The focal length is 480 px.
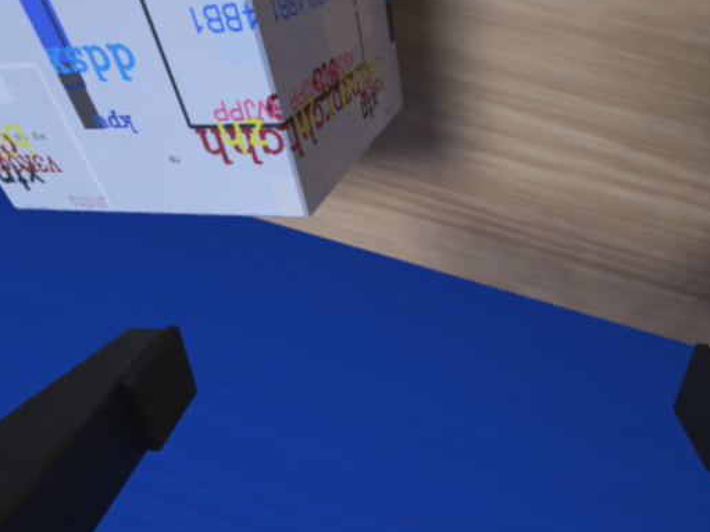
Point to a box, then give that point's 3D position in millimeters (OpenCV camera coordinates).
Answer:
(152,63), at (-40, -42, 108)

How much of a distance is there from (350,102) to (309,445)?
0.365 meters

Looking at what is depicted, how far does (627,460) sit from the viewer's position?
44.0cm

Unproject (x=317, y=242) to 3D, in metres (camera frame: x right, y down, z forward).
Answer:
(-0.046, -0.032, 0.669)

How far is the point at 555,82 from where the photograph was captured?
0.159 m

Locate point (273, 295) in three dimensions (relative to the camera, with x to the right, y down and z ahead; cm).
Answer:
(-9.0, 3.4, 58.3)

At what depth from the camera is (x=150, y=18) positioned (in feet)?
0.335

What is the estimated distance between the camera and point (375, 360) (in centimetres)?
51.7

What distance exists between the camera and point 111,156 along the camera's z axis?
12.7 centimetres

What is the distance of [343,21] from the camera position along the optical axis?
13.1 cm

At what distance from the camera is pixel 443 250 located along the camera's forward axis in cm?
21.5

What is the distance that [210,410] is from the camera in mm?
460
